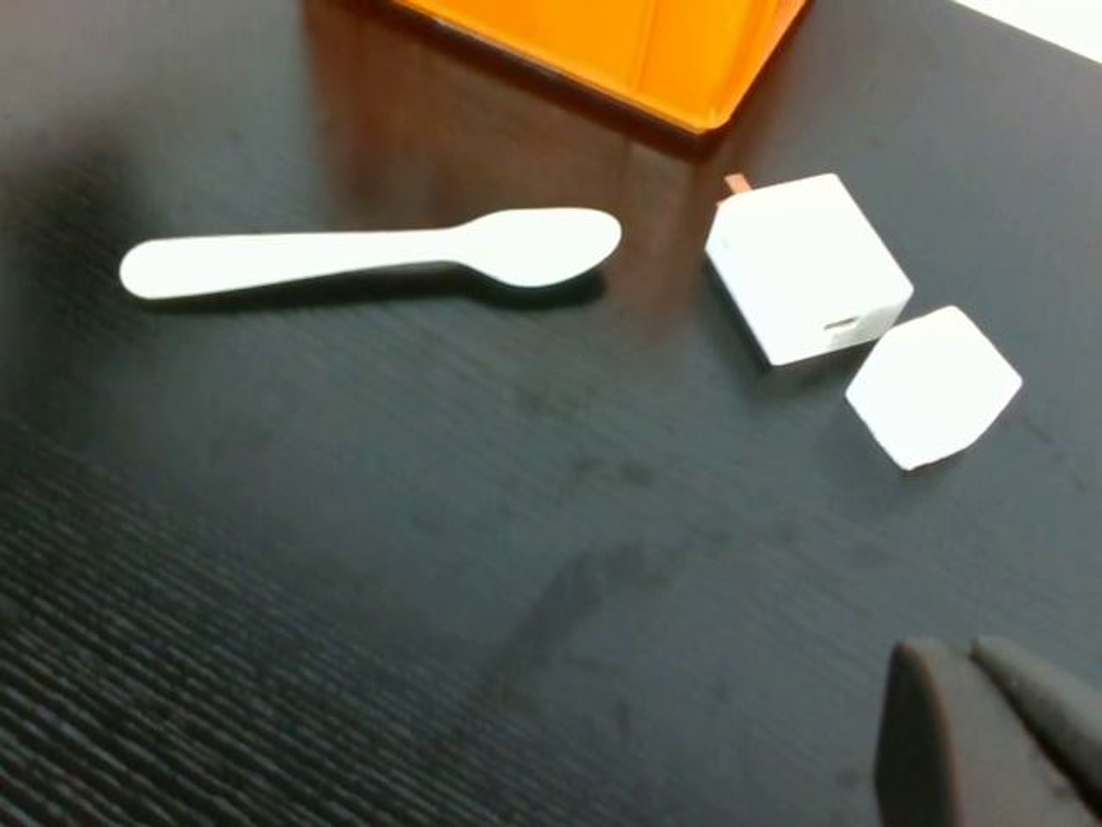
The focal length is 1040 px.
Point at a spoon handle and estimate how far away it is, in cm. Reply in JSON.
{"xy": [169, 267], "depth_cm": 33.5}
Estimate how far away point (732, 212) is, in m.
0.345
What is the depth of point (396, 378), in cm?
32.6
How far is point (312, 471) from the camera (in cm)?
30.5
